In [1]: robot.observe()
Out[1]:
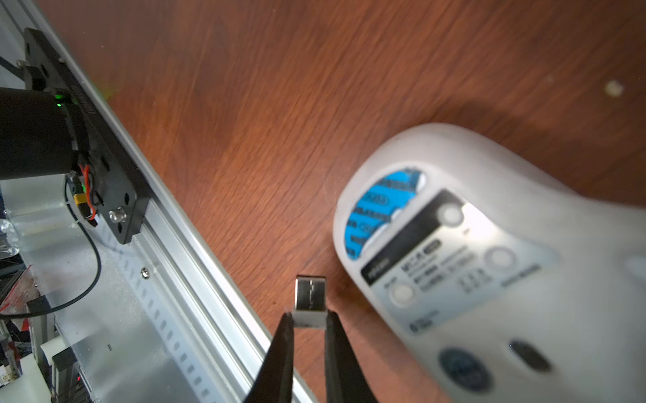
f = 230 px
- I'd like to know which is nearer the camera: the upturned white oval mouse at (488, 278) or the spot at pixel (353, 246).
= upturned white oval mouse at (488, 278)
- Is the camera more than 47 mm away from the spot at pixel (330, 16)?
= yes
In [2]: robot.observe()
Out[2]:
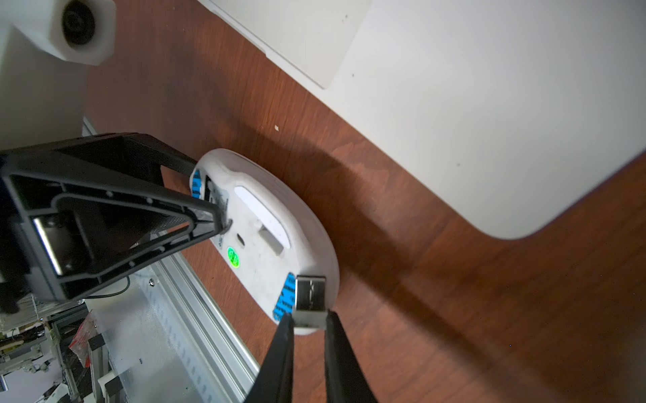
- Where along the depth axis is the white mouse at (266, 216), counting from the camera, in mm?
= 104
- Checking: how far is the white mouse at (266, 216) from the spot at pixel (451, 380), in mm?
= 106
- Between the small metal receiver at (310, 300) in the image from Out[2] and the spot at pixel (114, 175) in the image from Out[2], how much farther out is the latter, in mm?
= 20
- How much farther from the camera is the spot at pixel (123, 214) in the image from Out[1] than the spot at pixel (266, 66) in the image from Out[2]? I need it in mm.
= 50
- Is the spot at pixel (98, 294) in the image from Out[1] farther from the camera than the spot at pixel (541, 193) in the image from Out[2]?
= yes
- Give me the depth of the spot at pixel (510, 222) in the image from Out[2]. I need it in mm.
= 71
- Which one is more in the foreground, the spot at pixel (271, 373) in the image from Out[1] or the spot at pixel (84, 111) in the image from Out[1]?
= spot at pixel (271, 373) in the image from Out[1]
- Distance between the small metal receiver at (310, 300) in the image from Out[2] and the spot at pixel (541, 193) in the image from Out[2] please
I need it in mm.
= 82
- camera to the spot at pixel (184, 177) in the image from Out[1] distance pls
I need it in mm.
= 149
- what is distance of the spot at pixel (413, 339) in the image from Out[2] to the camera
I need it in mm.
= 105
